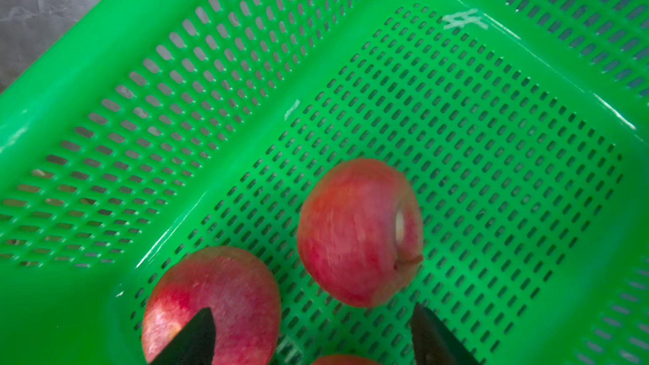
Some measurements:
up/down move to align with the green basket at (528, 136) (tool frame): up: 2.5 centimeters
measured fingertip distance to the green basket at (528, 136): 16.6 centimeters
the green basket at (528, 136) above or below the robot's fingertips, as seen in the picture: above
